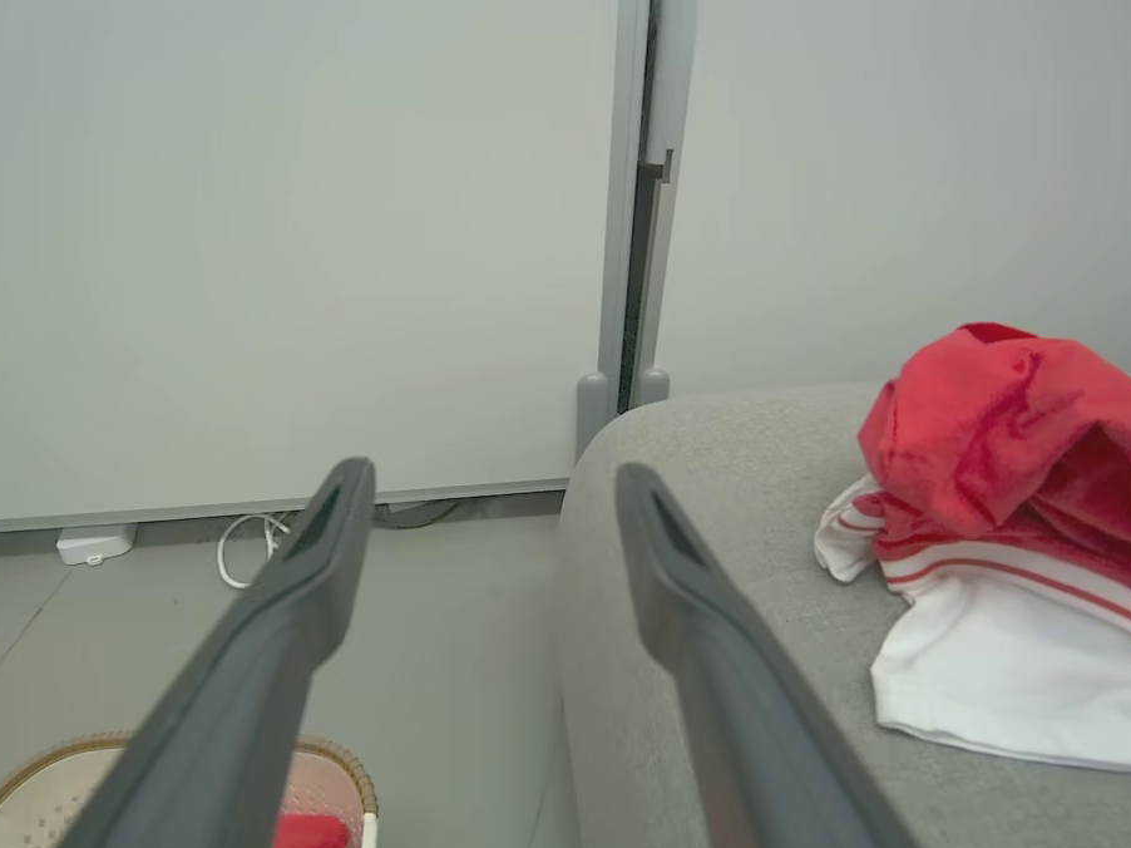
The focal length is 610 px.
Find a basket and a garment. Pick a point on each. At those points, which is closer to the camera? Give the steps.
Basket: at (23, 817), depth ≈ 43.6 cm
Garment: at (1082, 543), depth ≈ 25.4 cm
Comparison: 25.4 < 43.6
Closer to the camera: garment
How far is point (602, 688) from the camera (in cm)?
36.2
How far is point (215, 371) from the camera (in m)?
0.735
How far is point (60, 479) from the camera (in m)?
0.798
